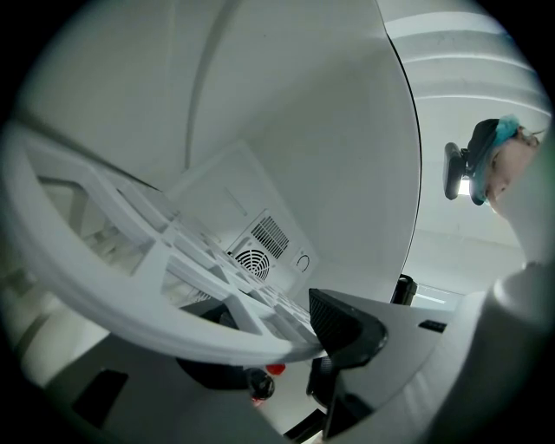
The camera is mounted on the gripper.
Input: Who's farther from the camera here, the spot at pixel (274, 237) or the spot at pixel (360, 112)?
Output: spot at pixel (274, 237)
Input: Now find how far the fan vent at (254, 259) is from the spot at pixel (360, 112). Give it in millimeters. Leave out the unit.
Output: 277
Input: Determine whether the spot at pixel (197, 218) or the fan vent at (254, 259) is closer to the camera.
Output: spot at pixel (197, 218)
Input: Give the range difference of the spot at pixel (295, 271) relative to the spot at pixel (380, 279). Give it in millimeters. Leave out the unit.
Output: 94
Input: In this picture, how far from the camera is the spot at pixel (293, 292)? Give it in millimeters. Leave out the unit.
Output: 323
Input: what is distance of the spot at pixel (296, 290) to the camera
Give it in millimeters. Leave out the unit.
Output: 325
